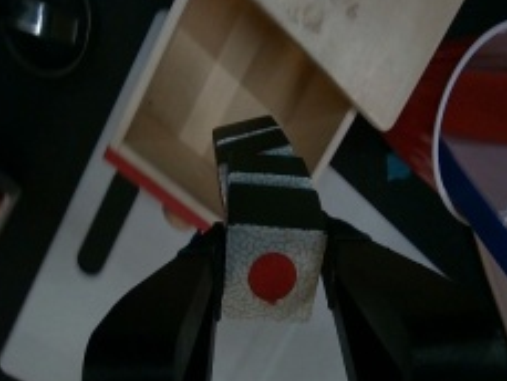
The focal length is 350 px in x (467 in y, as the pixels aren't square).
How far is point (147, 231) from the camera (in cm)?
31.8
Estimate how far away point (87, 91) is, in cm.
28.1
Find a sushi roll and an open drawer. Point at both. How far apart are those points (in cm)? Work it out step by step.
Sushi roll: pixel (273, 264), depth: about 12.0 cm
Open drawer: pixel (231, 78), depth: about 29.6 cm
Gap across the image: about 9.5 cm
Depth gap = 29.6 - 12.0 = 17.6 cm
Distance = sqrt(gap across the image^2 + depth gap^2) = sqrt(9.5^2 + 17.6^2) = 20.0 cm
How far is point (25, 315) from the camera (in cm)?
31.5
